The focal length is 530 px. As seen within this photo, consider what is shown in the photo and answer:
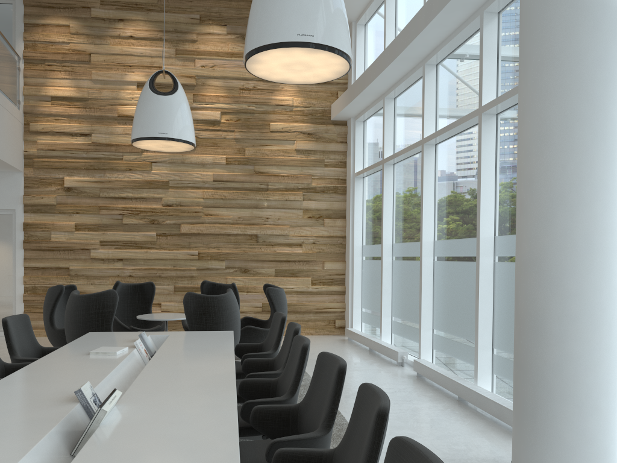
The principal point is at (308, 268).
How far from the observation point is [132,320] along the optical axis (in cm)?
870

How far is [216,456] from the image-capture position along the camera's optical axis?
2.15m

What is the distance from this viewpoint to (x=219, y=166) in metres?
10.4

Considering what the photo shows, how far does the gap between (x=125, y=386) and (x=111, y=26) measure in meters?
8.67

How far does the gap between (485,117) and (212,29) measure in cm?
663

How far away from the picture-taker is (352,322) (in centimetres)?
1046

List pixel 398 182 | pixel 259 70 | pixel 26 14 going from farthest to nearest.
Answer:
pixel 26 14 > pixel 398 182 > pixel 259 70

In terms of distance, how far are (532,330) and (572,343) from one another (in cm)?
25

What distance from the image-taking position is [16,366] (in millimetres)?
4501

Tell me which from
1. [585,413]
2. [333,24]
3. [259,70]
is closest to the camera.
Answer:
[585,413]

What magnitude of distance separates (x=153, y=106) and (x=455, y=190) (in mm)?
4102

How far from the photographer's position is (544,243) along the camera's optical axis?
3.44m

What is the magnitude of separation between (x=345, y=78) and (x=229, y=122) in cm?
245

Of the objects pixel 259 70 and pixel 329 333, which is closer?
pixel 259 70

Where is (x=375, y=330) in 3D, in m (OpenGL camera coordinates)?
(1.21, -1.12, -9.73)

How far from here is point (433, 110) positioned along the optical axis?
7.35 meters

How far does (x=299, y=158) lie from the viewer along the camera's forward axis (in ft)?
34.6

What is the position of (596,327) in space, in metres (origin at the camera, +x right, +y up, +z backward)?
(1.80, -0.37, -3.34)

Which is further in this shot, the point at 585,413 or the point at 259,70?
the point at 259,70

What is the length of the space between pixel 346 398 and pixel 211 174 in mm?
6013

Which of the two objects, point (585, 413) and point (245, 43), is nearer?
point (585, 413)

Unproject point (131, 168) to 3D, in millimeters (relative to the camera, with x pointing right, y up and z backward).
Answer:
(-3374, 1908, -10194)

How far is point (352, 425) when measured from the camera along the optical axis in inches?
95.7
